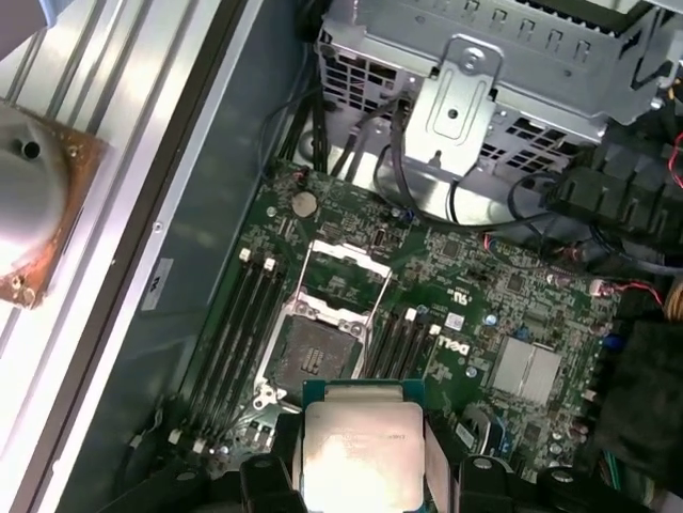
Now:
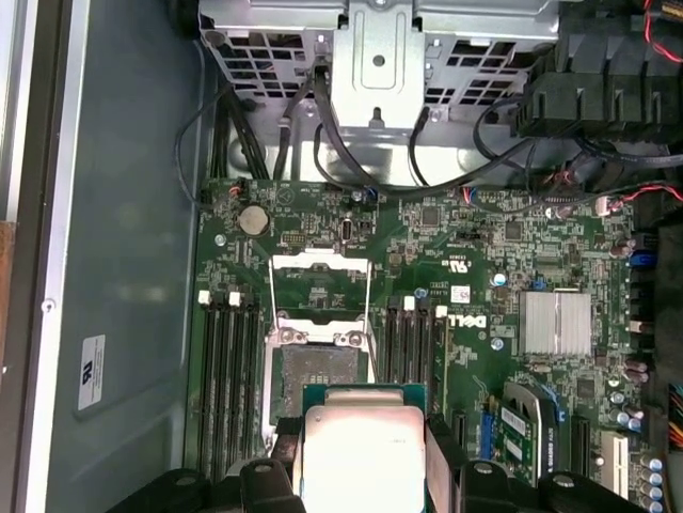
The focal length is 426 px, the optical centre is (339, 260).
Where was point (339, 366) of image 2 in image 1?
[336, 347]
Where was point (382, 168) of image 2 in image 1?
[424, 195]
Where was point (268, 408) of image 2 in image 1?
[266, 363]
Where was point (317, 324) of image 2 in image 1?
[329, 307]
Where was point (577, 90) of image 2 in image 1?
[603, 188]
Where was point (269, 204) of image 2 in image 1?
[321, 195]
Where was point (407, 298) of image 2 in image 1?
[410, 310]
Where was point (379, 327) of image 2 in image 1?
[378, 326]
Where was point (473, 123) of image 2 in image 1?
[511, 183]
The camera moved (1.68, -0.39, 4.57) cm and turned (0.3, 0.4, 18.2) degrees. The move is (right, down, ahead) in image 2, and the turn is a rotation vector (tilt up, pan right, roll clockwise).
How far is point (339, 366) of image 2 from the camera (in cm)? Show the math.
Match in image 1: (336, 347)
Lens distortion: small
Without the rotation = (336, 347) rotated by (-0.3, -0.4, -18.2) degrees = (361, 346)
Shift in x = 361 - 339 = 22 px
Pixels from centre = 361 - 339 = 22 px
Depth = (focal length × move right - pixels from centre × move ahead) / shift = (426 × 1.68 - 22 × 4.57) / 22 = (715.68 - 100.54) / 22 = 615.14 / 22 = 28.0 cm
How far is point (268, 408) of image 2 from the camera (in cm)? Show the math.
Match in image 1: (266, 363)
Lens distortion: small
Without the rotation = (266, 363) rotated by (-0.3, -0.4, -18.2) degrees = (299, 384)
Shift in x = 299 - 268 = 31 px
Pixels from centre = 299 - 339 = -40 px
Depth = (focal length × move right - pixels from centre × move ahead) / shift = (426 × 1.68 - (-40) × 4.57) / 31 = (715.68 - (-182.8)) / 31 = 898.48 / 31 = 29.0 cm
